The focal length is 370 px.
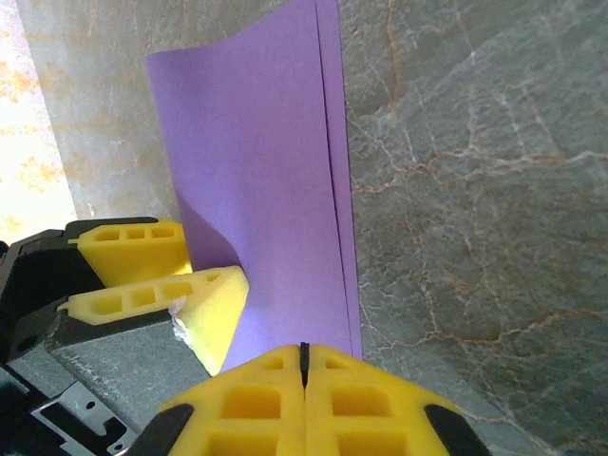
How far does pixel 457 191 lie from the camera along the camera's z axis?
0.078m

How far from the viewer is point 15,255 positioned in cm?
15.0

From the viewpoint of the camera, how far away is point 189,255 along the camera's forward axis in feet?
0.562

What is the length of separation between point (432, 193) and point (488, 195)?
0.013m

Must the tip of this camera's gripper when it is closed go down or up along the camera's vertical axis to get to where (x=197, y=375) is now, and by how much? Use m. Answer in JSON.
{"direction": "down", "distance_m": 0.020}

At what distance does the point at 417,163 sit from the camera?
8.4cm

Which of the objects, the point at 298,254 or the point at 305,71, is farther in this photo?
the point at 298,254

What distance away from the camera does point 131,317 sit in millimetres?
120

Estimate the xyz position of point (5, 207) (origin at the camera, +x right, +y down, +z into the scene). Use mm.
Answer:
(-471, -27, 572)

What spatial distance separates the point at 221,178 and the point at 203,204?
0.018 m

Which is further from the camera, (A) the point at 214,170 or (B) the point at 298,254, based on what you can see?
(A) the point at 214,170

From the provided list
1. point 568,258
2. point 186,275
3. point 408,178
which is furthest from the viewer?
point 186,275

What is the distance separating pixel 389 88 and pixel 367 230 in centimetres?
3.6

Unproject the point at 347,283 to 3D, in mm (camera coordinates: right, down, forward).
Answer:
(12, 18, 112)

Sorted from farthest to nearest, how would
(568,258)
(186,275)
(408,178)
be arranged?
(186,275)
(408,178)
(568,258)

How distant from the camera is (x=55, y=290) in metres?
0.160

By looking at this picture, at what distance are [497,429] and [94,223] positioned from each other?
176 mm

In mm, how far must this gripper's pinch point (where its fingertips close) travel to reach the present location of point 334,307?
29

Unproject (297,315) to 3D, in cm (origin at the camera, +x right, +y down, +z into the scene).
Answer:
(-0.4, 3.4, 13.8)

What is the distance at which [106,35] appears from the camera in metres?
0.236

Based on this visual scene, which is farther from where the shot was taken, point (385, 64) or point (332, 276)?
point (332, 276)

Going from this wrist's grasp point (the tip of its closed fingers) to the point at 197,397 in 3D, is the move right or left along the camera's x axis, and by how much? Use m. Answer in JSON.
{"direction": "left", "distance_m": 0.020}

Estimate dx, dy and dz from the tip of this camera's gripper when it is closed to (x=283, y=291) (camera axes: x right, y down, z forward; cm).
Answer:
(-1.0, -1.0, 4.7)

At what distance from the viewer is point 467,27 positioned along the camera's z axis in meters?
0.068

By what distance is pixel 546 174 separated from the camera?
0.210ft

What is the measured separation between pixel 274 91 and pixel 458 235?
0.235 ft
